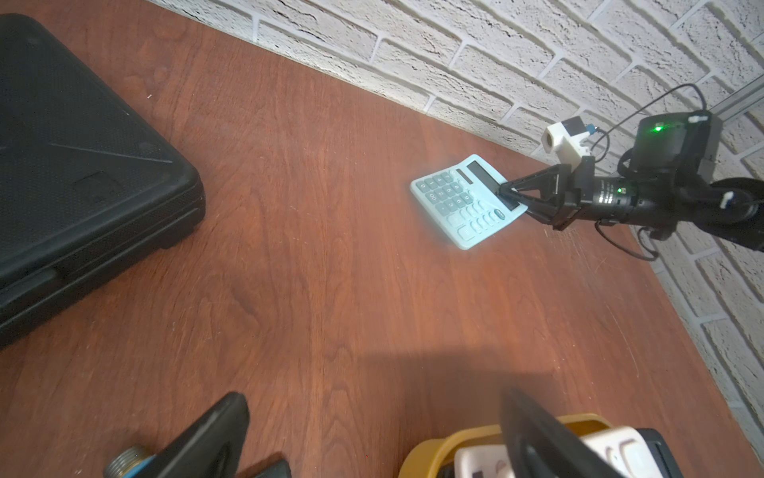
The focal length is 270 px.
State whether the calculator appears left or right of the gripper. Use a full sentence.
Compared with the jaws, the calculator is off to the right.
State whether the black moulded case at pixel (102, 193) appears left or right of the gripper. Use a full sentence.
Compared with the jaws, the black moulded case is off to the left.
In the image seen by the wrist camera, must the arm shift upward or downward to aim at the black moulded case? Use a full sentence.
To aim directly at the black moulded case, the end effector must shift, in its own camera frame, up.
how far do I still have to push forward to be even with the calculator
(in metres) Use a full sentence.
To be level with the calculator, the gripper must still advance 0.330 meters.
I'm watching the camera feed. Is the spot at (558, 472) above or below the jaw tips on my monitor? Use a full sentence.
The spot at (558, 472) appears below the jaw tips in the image.
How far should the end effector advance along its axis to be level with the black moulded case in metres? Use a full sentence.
The black moulded case lies ahead of the gripper tips, along the gripper axis, by 0.108 meters.
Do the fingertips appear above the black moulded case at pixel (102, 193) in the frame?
No.
